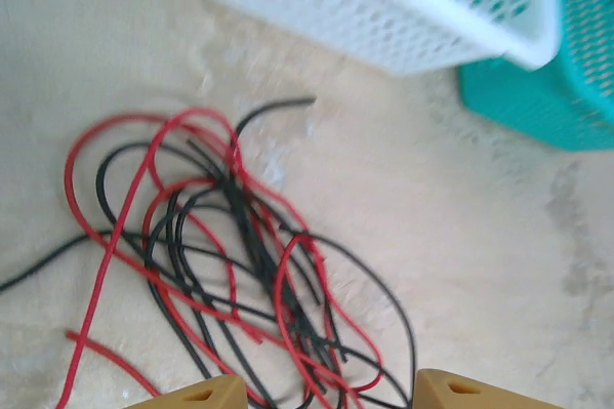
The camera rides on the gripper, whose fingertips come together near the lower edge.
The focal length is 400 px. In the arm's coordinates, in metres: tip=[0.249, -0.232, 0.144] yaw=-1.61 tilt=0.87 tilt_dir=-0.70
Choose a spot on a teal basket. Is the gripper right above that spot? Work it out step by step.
Teal basket: at (588, 101)
Going straight down, the gripper lands at: (172, 352)
Offset right in the picture ≈ 0.236 m
Offset up in the picture ≈ 0.166 m
Picture right, in the arm's axes = (cos(yaw), sin(yaw)) = (cos(-1.61), sin(-1.61)) = (-0.039, -0.999)
Picture up, in the arm's axes = (-sin(yaw), cos(yaw)) = (0.999, -0.039)
Move = offset right × picture right + offset up × picture up = 0.236 × (-0.039, -0.999) + 0.166 × (0.999, -0.039) = (0.157, -0.242) m
New position = tip + move = (0.249, -0.232) + (0.157, -0.242) = (0.406, -0.474) m
Length of the move = √(0.157² + (-0.242)²) = 0.288 m
Lined up (within 0.02 m)? 0.288 ≥ 0.02, so no
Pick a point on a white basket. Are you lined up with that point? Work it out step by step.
White basket: at (404, 36)
Going straight down, the gripper lands at: (172, 352)
Offset right in the picture ≈ 0.103 m
Offset up in the picture ≈ 0.185 m
Picture right, in the arm's axes = (cos(yaw), sin(yaw)) = (cos(-1.61), sin(-1.61)) = (-0.039, -0.999)
Picture up, in the arm's axes = (-sin(yaw), cos(yaw)) = (0.999, -0.039)
Move = offset right × picture right + offset up × picture up = 0.103 × (-0.039, -0.999) + 0.185 × (0.999, -0.039) = (0.181, -0.110) m
New position = tip + move = (0.249, -0.232) + (0.181, -0.110) = (0.430, -0.342) m
Length of the move = √(0.181² + (-0.110)²) = 0.212 m
Lined up (within 0.02 m)? 0.212 ≥ 0.02, so no
